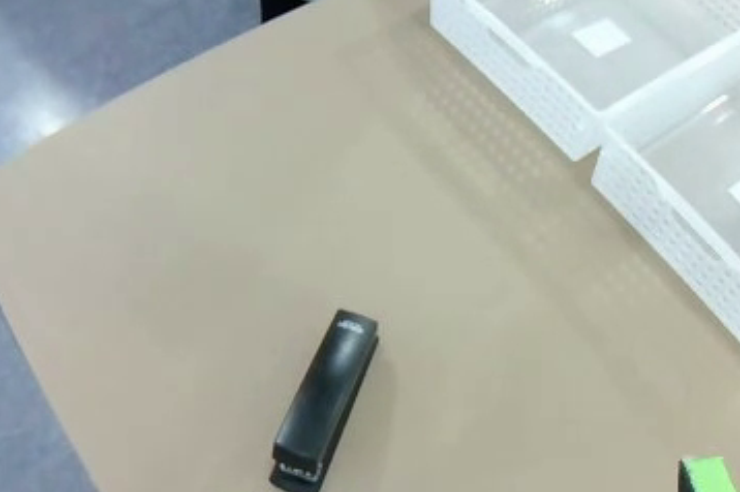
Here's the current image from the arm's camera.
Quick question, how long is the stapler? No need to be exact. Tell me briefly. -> Around 0.12 m long.
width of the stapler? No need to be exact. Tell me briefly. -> About 0.04 m across.
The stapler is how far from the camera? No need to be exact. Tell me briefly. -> Roughly 0.44 m from the viewpoint.
